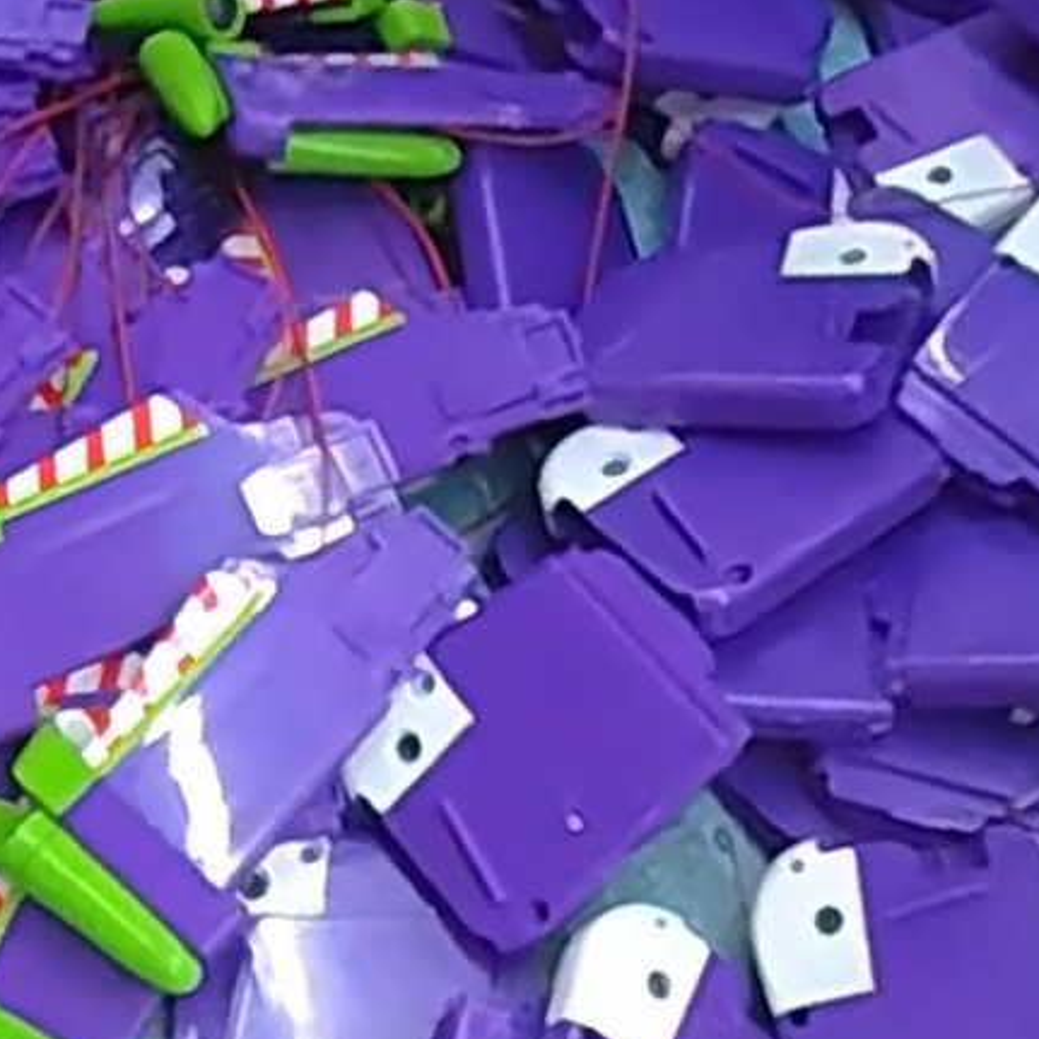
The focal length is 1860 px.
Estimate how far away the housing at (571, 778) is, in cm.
31.3
